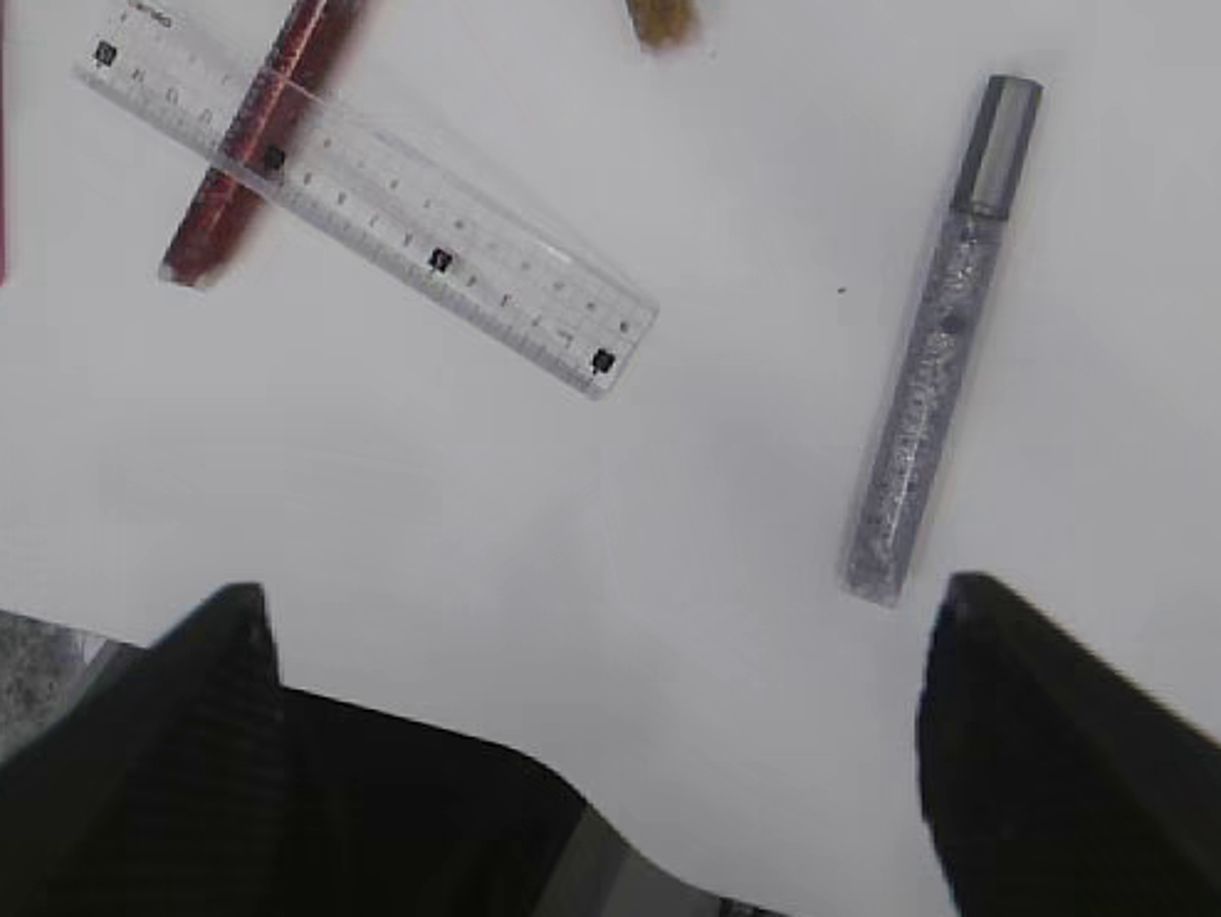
Splitting the picture with one vertical line so the red glue at column 297, row 55 and the silver glitter glue at column 940, row 337 land on different sides, which side gets the red glue at column 297, row 55: left or right? Answer: left
If the arm swaps the places of the silver glitter glue at column 940, row 337 and the red glue at column 297, row 55, which way does the silver glitter glue at column 940, row 337 travel in the image, right or left? Answer: left
